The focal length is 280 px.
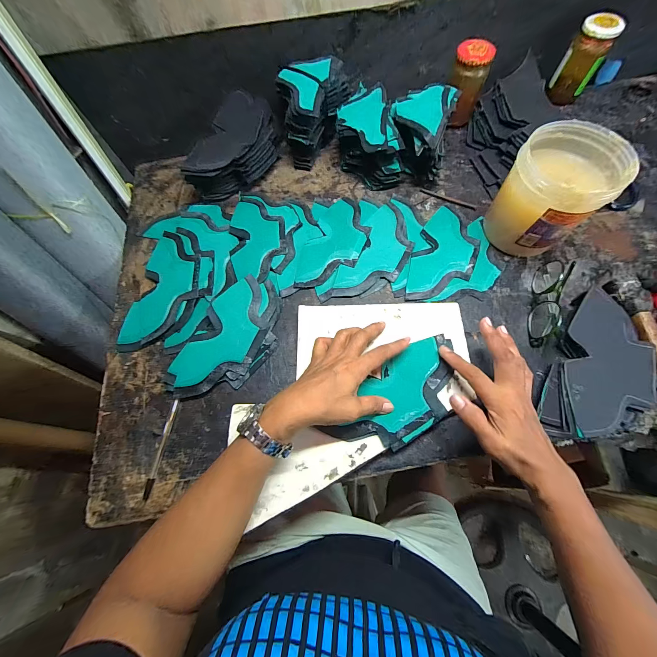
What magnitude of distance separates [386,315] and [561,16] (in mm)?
597

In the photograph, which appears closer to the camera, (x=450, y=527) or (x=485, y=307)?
(x=485, y=307)

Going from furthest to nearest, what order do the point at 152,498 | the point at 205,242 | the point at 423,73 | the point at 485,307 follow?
the point at 423,73, the point at 205,242, the point at 485,307, the point at 152,498

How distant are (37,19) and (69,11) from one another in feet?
0.168

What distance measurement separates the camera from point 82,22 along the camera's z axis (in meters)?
0.420

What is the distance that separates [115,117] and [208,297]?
0.441m

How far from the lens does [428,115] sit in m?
0.423

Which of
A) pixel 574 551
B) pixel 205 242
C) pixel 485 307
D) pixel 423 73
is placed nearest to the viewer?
pixel 574 551

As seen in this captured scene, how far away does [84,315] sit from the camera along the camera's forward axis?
483 mm

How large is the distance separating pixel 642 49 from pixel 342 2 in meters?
0.587

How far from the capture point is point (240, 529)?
0.272 m

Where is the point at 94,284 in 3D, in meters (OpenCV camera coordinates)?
(-0.410, -0.077, 0.483)

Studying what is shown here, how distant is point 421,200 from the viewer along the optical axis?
0.483 m

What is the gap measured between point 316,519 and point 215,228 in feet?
1.581

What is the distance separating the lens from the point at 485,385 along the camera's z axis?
298mm

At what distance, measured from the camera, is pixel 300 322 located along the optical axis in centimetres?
38.2

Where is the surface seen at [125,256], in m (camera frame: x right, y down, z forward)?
(-0.348, -0.124, 0.474)

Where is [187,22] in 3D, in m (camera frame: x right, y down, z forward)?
(-0.222, -0.481, 0.434)

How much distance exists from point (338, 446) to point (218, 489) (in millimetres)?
130

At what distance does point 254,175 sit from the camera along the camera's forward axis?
1.618 ft

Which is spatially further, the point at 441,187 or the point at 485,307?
the point at 441,187

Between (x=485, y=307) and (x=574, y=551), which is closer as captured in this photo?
(x=574, y=551)

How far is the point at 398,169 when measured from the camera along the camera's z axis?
18.39 inches
